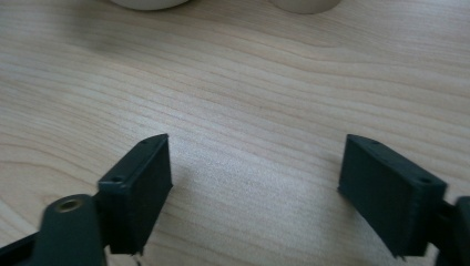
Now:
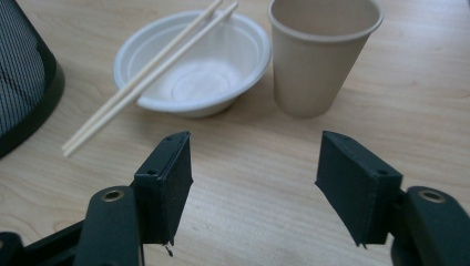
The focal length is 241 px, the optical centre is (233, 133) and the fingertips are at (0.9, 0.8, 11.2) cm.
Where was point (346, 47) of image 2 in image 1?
out of view
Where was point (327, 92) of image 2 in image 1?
out of view
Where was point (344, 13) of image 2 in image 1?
out of view
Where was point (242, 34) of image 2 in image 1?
out of view
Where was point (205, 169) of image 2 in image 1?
[158, 75]
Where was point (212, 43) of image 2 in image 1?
out of view
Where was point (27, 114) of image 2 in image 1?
out of view
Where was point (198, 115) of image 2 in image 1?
[154, 8]
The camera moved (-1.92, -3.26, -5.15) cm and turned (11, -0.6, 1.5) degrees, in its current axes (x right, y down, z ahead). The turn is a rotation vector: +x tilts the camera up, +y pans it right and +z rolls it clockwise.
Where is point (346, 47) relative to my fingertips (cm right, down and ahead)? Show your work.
In image 1: out of view, so can't triangulate
Estimated depth ≈ 15.2 cm
Right of the camera = (x − centre x) × depth / focal length = (346 − 233) × 15.2 / 241 = 7.1 cm
Down from the camera = (y − centre y) × depth / focal length = (47 − 133) × 15.2 / 241 = -5.4 cm
From the fingertips = (right, down, depth) − fingertips = (7.1, -5.4, 15.2) − (0.9, 0.8, 11.2) = (6.2, -6.2, 4.0) cm
Between the fingers? no
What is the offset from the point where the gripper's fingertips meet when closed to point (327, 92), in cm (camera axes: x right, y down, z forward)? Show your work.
In image 1: out of view, so can't triangulate
Estimated depth ≈ 18.9 cm
Right of the camera = (x − centre x) × depth / focal length = (327 − 233) × 18.9 / 241 = 7.4 cm
Down from the camera = (y − centre y) × depth / focal length = (92 − 133) × 18.9 / 241 = -3.2 cm
From the fingertips = (right, down, depth) − fingertips = (7.4, -3.2, 18.9) − (0.9, 0.8, 11.2) = (6.5, -4.0, 7.7) cm
Between the fingers? no
